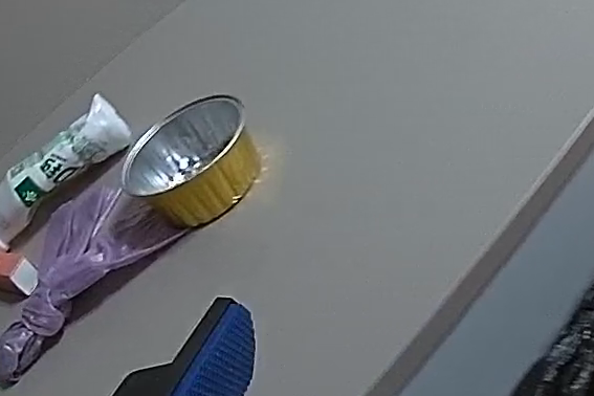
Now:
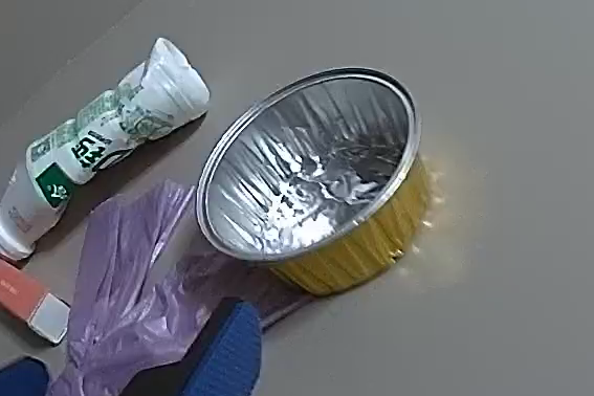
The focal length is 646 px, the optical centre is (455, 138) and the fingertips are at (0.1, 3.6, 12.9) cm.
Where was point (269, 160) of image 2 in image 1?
[167, 160]
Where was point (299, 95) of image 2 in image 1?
[184, 116]
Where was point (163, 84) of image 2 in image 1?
[100, 121]
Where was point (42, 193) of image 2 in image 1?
[19, 198]
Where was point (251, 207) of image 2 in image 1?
[154, 184]
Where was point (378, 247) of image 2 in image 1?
[225, 190]
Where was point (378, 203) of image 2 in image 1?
[218, 157]
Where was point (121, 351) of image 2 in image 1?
[73, 271]
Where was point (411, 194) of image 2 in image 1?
[244, 158]
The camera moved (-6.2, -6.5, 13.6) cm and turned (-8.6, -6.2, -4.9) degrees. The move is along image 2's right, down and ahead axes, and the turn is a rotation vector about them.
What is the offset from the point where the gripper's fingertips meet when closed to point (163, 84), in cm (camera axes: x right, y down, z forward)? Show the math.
In image 1: (100, 121)
Lens distortion: large, but it has little effect on this depth
Corrected for the turn = (100, 121) rotated by (8.6, 6.2, 4.9) degrees = (187, 0)
Parallax in y = 0 − 84 = -84 px
Pixels from centre = 0 − 138 = -138 px
Depth = (focal length × move down − pixels from centre × move ahead) ÷ parallax = (646 × (-6.5) − (-138) × 13.6) ÷ (-84) = (-4199 − (-1876.8)) ÷ (-84) = -2322.2 ÷ (-84) = 27.6 cm
Right of the camera ≈ -13.5 cm
Down from the camera ≈ -2.5 cm
Offset = (right, down, depth) − fingertips = (-13.5, -2.5, 27.6) − (0.1, 3.6, 12.9) = (-13.6, -6.1, 14.7) cm
Between the fingers? no
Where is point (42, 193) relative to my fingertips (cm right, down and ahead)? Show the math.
In image 1: (19, 198)
Lens distortion: large, but it has little effect on this depth
Corrected for the turn = (19, 198) rotated by (8.6, 6.2, 4.9) degrees = (114, 68)
Parallax in y = 68 − 193 = -125 px
Pixels from centre = 68 − 138 = -70 px
Depth = (focal length × move down − pixels from centre × move ahead) ÷ parallax = (646 × (-6.5) − (-70) × 13.6) ÷ (-125) = (-4199 − (-952)) ÷ (-125) = -3247 ÷ (-125) = 26.0 cm
Right of the camera ≈ -19.6 cm
Down from the camera ≈ 2.6 cm
Offset = (right, down, depth) − fingertips = (-19.6, 2.6, 26.0) − (0.1, 3.6, 12.9) = (-19.7, -1.0, 13.1) cm
Between the fingers? no
